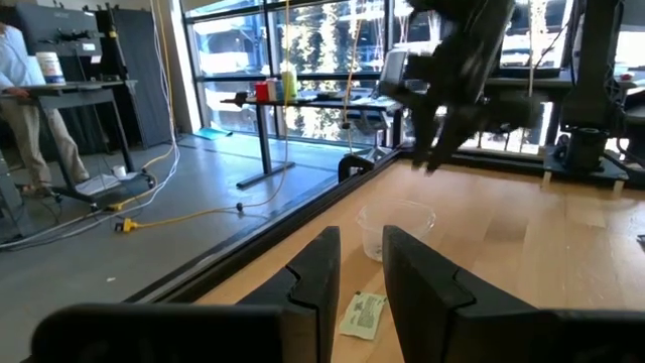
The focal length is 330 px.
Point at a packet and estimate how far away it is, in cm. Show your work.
Location: (364, 315)
Opposite edges: (347, 309), (379, 320)
Size in the image = sqrt((379 - 347)^2 + (320 - 309)^2) = 34 px
Real size ≈ 3.3 cm
Distance = focal length * real size / size in the image = 330 * 3.3 / 34 = 32.0 cm
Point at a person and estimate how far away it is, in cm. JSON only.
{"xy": [27, 126], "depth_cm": 255.5}
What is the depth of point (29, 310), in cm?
153.3
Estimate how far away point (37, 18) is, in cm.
228.5
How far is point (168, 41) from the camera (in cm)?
415.1
